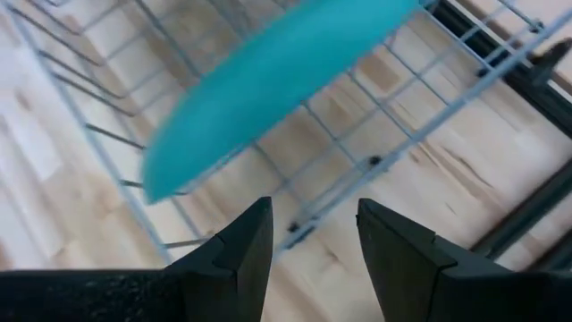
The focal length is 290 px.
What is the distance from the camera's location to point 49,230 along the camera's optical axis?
410mm

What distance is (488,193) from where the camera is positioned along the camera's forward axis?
1.164ft

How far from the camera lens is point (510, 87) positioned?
37.6cm

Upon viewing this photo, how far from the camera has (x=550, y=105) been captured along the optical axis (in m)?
0.358

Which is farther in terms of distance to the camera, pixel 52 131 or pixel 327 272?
pixel 52 131

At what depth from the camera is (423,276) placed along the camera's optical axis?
6.4cm

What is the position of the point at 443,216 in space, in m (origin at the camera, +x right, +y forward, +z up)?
(0.190, 0.355, -0.067)

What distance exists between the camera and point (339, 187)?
0.375 m

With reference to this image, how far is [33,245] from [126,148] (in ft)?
0.618

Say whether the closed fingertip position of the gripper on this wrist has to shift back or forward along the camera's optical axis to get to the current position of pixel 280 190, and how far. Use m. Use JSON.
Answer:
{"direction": "forward", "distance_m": 0.275}

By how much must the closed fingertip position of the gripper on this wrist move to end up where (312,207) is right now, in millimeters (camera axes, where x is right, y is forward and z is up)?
(18, 263, -38)

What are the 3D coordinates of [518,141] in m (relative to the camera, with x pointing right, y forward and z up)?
(0.290, 0.363, 0.027)

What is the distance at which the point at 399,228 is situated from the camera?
0.256 feet

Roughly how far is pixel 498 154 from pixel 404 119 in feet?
0.402

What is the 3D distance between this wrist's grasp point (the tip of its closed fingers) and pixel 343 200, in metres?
0.265

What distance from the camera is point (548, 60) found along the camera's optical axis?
34.3 cm

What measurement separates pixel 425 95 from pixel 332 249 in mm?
240

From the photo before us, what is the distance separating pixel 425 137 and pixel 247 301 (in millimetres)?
368

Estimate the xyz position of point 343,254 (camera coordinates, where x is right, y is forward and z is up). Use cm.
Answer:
(6.6, 35.3, -11.2)

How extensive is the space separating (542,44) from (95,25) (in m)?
0.654

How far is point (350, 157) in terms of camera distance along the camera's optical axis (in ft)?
1.250

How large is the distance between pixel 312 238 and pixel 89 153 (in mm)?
353

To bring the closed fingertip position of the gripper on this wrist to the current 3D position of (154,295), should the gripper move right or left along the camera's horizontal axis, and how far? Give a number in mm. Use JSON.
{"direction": "left", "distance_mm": 27}
